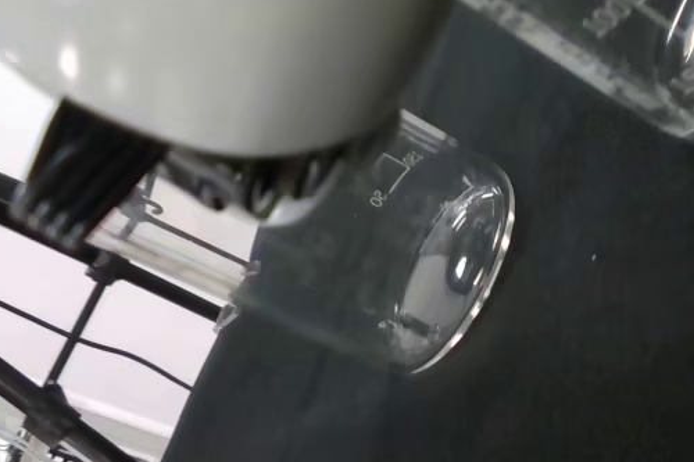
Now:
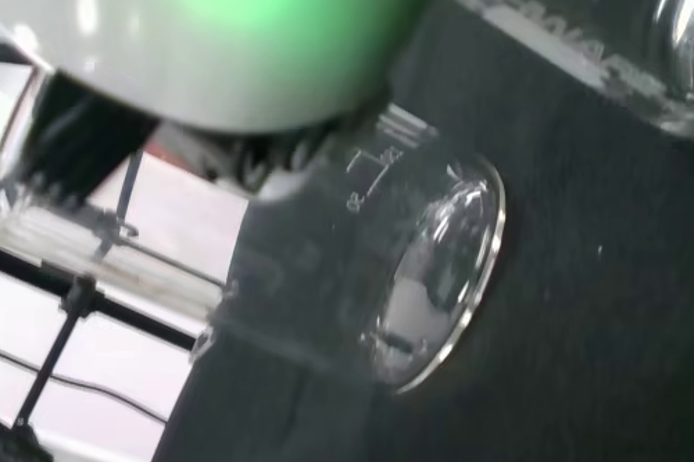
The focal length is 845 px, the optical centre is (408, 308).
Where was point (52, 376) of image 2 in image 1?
[80, 340]
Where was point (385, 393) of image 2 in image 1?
[401, 373]
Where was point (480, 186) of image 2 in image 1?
[493, 189]
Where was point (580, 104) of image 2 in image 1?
[586, 121]
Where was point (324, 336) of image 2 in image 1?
[347, 320]
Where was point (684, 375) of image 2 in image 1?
[657, 371]
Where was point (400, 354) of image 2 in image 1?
[416, 338]
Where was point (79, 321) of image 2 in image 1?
[107, 288]
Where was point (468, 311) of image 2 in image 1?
[478, 303]
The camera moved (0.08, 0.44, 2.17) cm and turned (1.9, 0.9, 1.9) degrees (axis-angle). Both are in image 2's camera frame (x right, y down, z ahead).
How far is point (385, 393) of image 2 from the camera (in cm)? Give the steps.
In image 1: (401, 373)
Lens distortion: small
Without the rotation = (401, 373) rotated by (-1.9, -0.9, -1.9) degrees = (390, 402)
Disparity in y = 402 − 393 = 9 px, too small to triangulate
Depth ≈ 20.6 cm
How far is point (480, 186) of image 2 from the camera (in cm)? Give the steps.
In image 1: (493, 189)
Lens distortion: small
Without the rotation = (493, 189) rotated by (-1.9, -0.9, -1.9) degrees = (476, 215)
Disparity in y = 215 − 186 = 29 px
Pixels from centre = 215 − 308 = -93 px
Depth = (focal length × move down − pixels from centre × move ahead) ÷ disparity = (845 × 0.44 − (-93) × 2.17) ÷ 29 = (371.8 − (-201.81)) ÷ 29 = 573.61 ÷ 29 = 19.8 cm
